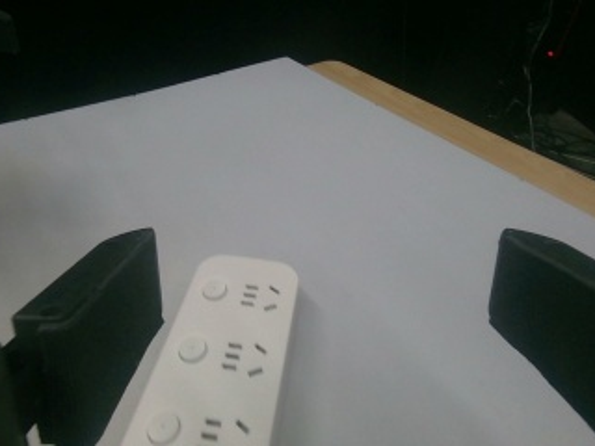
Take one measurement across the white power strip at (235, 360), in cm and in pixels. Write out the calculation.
Real size ≈ 6.7 cm
Opposite edges: (164, 347), (283, 369)
Size in pixels = sqrt((283 - 164)^2 + (369 - 347)^2) = 121 px
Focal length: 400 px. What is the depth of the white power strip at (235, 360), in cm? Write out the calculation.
Distance = focal length * real size / size in pixels = 400 * 6.7 / 121 = 22.1 cm
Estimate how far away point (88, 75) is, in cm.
54.4
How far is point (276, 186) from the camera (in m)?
0.385
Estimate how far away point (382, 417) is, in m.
0.227
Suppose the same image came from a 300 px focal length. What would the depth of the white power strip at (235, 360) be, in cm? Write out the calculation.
Distance = focal length * real size / size in pixels = 300 * 6.7 / 121 = 16.6 cm
